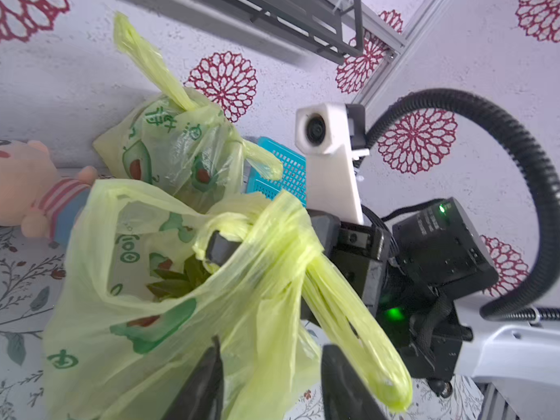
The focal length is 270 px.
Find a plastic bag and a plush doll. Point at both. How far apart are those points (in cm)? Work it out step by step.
Plastic bag: at (175, 146), depth ≈ 32.6 cm
Plush doll: at (3, 186), depth ≈ 30.4 cm
Offset across the image ≈ 19.1 cm
Depth offset = 32.6 - 30.4 = 2.2 cm
Distance = √(offset across the image² + depth offset²) = √(19.1² + 2.2²) = 19.2 cm
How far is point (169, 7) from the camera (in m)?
0.383
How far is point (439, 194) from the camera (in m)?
0.713
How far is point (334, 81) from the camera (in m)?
0.721
